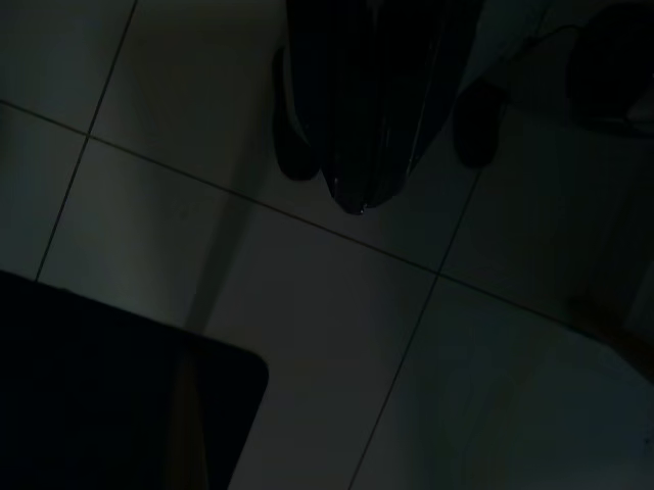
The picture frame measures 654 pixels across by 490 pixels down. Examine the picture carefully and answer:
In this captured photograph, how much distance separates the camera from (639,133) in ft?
1.074

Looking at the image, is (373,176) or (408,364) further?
(408,364)

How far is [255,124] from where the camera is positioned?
600 millimetres

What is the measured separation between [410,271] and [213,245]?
12.27 inches

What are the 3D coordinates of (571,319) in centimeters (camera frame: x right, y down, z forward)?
(42.9, 11.8, 69.5)

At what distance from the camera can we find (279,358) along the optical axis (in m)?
0.656

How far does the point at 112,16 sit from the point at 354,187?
0.643m

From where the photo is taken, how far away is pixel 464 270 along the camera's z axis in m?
0.661

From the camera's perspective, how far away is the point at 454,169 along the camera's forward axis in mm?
630

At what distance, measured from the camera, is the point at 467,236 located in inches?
25.63

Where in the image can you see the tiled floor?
[307,306]

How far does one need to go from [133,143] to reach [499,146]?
1.814ft

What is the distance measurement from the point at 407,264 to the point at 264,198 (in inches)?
9.76

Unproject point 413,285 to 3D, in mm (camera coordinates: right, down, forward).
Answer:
(144, 56, 656)

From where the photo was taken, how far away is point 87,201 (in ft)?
1.943

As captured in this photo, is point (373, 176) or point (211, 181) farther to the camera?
point (211, 181)

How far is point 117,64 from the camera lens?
0.572 metres
